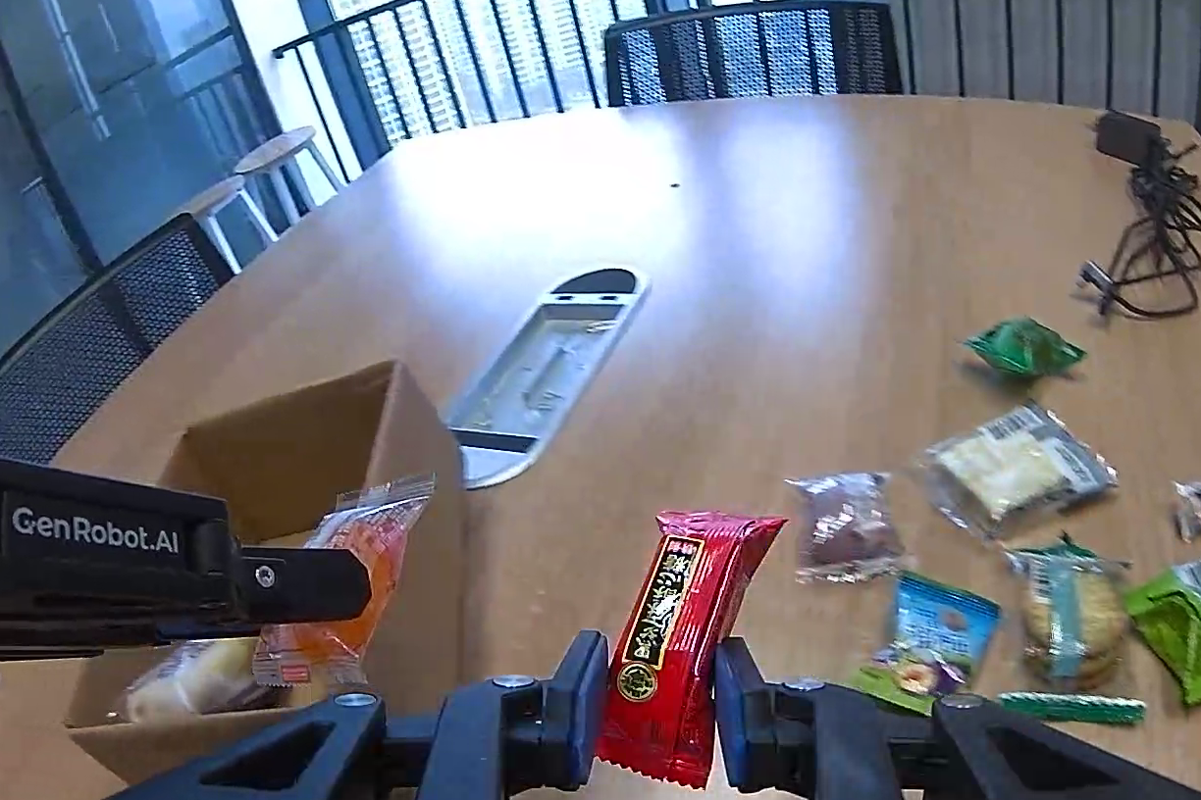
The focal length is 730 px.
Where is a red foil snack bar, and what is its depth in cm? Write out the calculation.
Pixel: (687, 642)
Endpoints: (642, 775), (720, 513)
Size in the image = √((720 - 642)² + (775 - 513)²) = 273 px
Physical size ≈ 5.2 cm
Distance from the camera = focal length · physical size / size in the image = 730 · 5.2 / 273 = 13.9 cm
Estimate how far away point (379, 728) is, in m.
0.086
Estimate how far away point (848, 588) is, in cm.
32.8
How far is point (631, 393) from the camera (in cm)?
46.5
